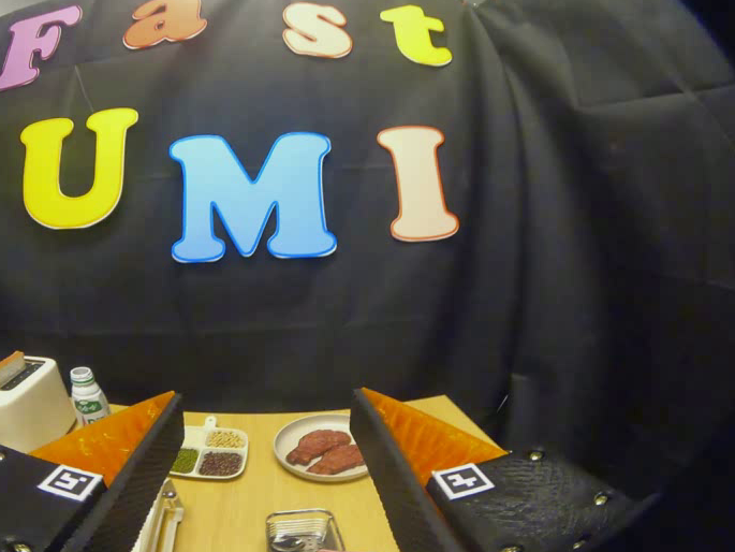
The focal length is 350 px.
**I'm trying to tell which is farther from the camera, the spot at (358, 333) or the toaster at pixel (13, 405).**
The spot at (358, 333)

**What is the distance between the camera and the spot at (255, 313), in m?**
Roughly 0.70 m

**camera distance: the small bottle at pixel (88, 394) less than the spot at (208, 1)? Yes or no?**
Yes

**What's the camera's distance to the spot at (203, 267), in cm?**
Roughly 66 cm

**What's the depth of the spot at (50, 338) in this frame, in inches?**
Roughly 21 in

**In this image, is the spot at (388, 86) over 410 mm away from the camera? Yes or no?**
Yes

